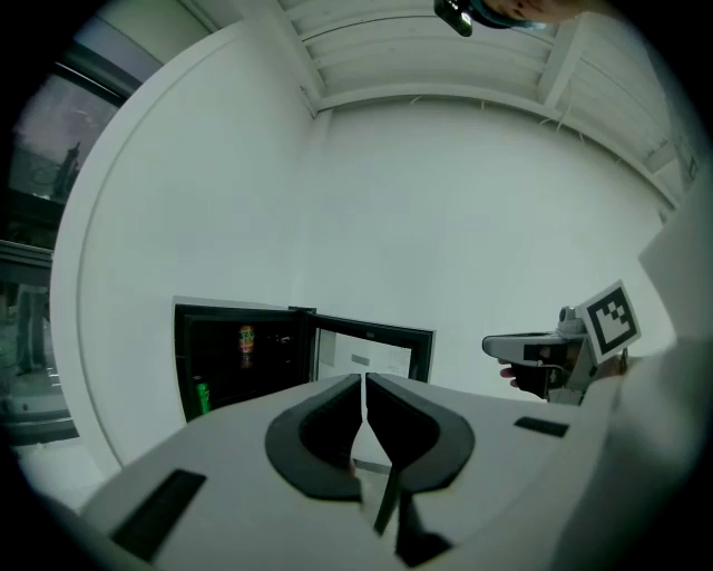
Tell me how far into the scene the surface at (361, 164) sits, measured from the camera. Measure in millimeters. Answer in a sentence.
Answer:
The surface at (361, 164) has a depth from the camera of 956 mm.
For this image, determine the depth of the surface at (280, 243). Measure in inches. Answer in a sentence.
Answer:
In this image, the depth of the surface at (280, 243) is roughly 37.3 in.
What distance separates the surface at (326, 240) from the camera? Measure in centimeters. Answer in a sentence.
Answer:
From where the picture was taken, the surface at (326, 240) is about 95.0 cm away.
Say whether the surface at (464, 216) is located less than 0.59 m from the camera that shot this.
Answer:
Nope
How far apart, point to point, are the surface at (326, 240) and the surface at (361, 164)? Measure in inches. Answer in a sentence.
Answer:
In the real scene, the surface at (326, 240) and the surface at (361, 164) are separated by 22.3 in, point to point.
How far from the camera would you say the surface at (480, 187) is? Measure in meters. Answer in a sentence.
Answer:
The z-distance from the camera to the surface at (480, 187) is 0.750 m.
